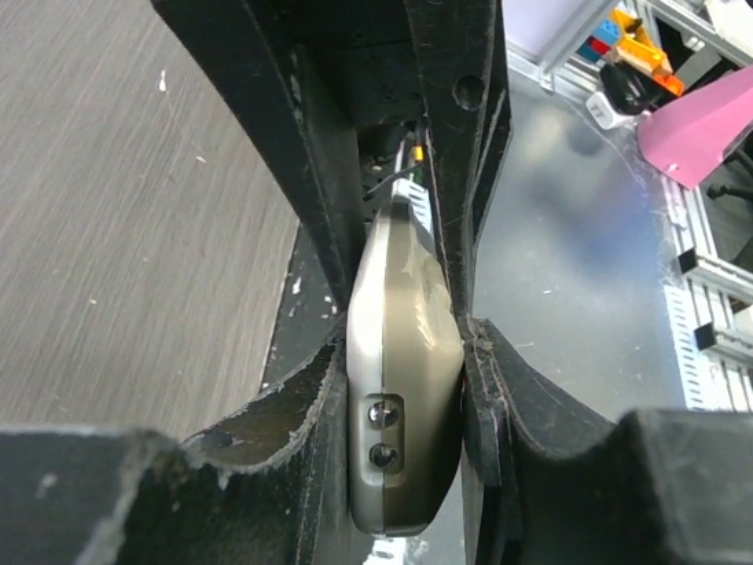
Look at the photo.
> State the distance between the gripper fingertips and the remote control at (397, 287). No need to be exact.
Roughly 4 cm.
